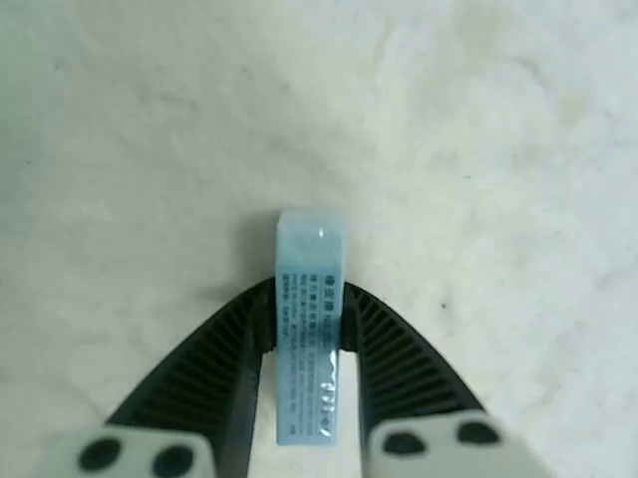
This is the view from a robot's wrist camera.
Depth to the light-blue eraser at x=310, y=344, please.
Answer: Its depth is about 4.6 in.
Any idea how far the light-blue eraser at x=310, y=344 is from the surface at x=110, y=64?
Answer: Roughly 3.4 in in a straight line.
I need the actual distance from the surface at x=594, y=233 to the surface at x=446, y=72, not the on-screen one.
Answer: It's about 2.3 in.
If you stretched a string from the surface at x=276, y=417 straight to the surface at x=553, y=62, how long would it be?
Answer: Just about 4.6 in.
